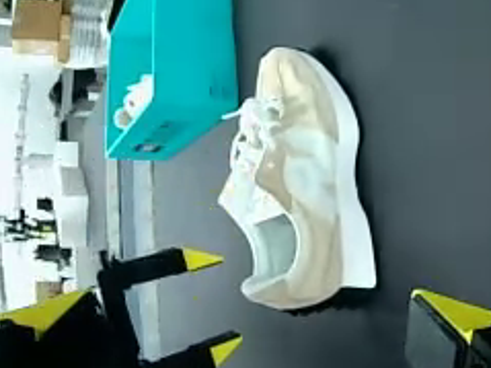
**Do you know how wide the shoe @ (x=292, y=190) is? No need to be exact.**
13 centimeters.

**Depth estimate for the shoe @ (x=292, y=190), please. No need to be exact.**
39 centimeters.

